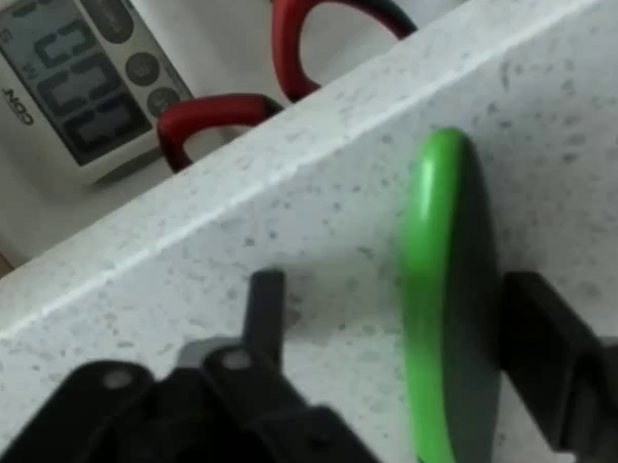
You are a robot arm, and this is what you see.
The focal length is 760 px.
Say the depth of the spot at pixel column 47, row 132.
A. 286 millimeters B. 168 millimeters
A.

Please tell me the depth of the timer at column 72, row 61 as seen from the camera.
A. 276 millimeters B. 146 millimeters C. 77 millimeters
A.

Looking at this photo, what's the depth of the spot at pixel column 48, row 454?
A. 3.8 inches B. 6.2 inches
A.

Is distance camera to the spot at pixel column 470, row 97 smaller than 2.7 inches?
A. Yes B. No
B.

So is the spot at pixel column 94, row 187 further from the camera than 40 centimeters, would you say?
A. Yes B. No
B.

